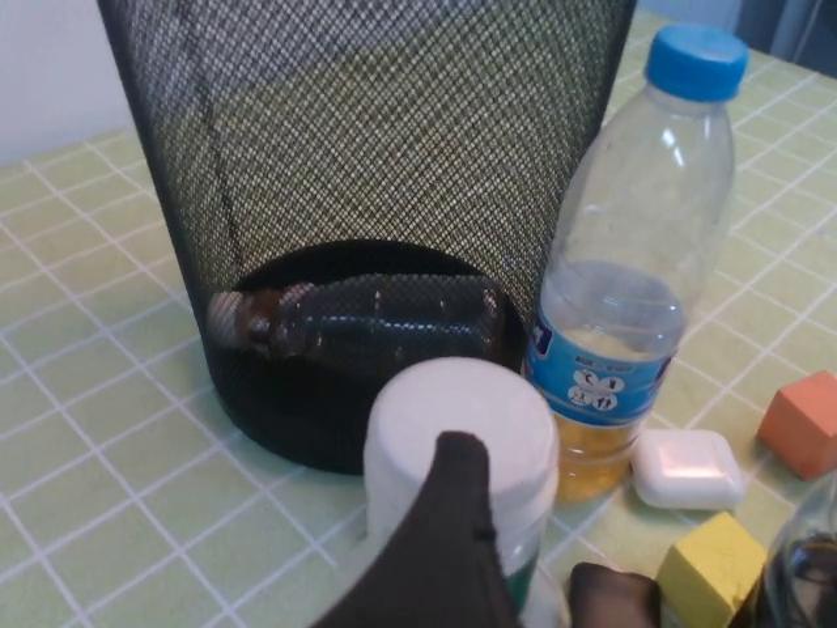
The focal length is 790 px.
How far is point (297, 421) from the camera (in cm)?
38.7
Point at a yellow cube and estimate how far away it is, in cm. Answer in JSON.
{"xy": [710, 569], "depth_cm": 30.5}
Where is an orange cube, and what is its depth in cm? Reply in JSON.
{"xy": [798, 428], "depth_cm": 39.1}
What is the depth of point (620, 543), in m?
0.37
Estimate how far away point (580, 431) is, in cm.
35.3
